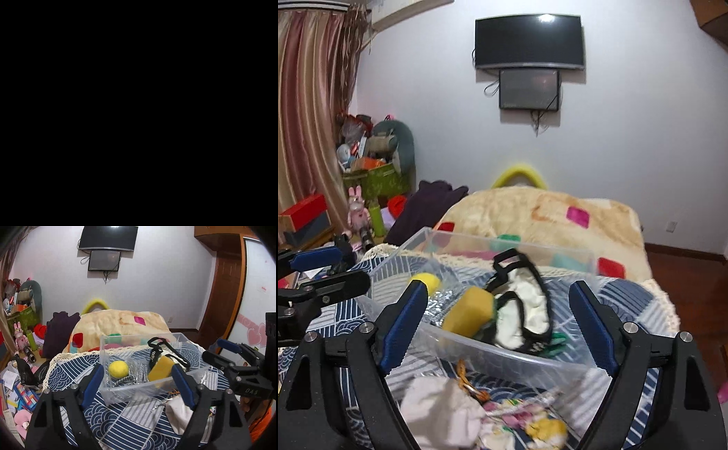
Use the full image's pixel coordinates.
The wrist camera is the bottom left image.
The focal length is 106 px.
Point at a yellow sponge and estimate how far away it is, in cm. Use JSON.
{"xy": [160, 369], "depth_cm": 21.2}
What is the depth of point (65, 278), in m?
1.003
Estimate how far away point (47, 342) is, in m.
0.480
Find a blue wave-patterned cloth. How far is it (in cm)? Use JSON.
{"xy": [110, 423], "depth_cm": 15.1}
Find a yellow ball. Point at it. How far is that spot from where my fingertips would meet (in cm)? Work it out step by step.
Where the fingertips would meet: pixel (138, 364), depth ≈ 13.1 cm
Yellow ball: pixel (118, 369), depth ≈ 22.9 cm
Forward = object depth − fingertip depth = 22.9 − 13.1 = 9.8 cm
Right of the fingertips ≈ -4.3 cm
Down from the fingertips ≈ 3.8 cm
Straight-line distance = √(forward² + right² + down²) = √(9.8² + (-4.3)² + 3.8²) = 11.4 cm
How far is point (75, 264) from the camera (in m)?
0.963
